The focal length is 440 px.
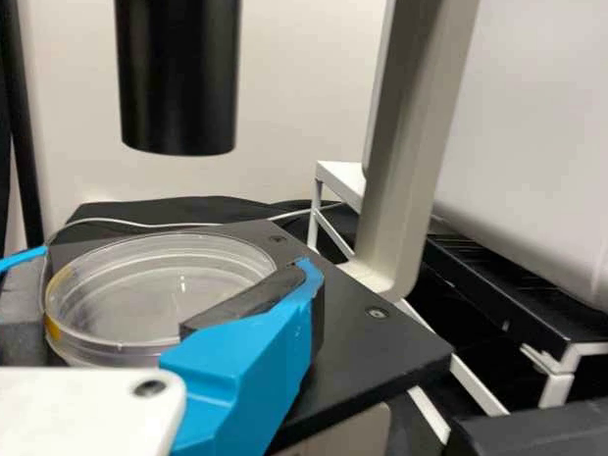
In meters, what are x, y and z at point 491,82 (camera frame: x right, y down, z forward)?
(0.135, -0.105, 0.321)

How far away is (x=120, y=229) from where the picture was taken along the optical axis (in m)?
0.710

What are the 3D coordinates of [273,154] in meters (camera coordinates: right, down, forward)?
(-0.060, -0.144, 0.861)

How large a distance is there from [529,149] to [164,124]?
0.234 meters

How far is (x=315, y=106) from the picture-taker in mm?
849

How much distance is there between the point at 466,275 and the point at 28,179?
0.701 meters

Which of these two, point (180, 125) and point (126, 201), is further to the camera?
point (126, 201)

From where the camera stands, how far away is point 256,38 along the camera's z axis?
76.9 centimetres

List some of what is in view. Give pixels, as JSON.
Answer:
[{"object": "petri dish", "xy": [165, 289]}]

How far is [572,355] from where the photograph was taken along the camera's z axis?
10.27 inches

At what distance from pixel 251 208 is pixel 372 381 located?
669mm

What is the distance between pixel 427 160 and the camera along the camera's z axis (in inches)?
9.64

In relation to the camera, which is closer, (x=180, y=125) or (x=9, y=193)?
(x=180, y=125)

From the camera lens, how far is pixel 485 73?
0.327 metres

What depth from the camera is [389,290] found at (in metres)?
0.270

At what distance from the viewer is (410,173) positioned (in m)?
0.247

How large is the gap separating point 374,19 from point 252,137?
0.313 metres

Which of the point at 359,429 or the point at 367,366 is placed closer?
the point at 367,366
